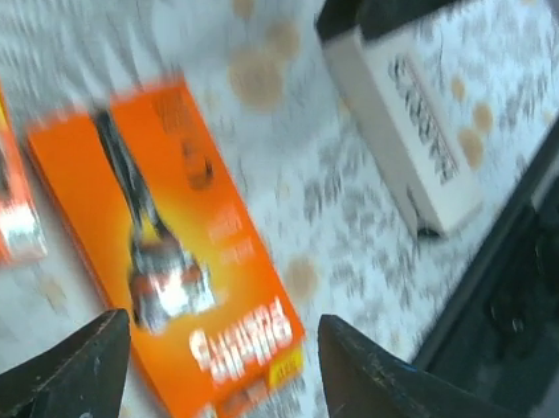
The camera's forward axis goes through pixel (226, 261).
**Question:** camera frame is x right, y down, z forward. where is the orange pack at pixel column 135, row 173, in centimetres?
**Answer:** (-5.0, -4.8, 28.5)

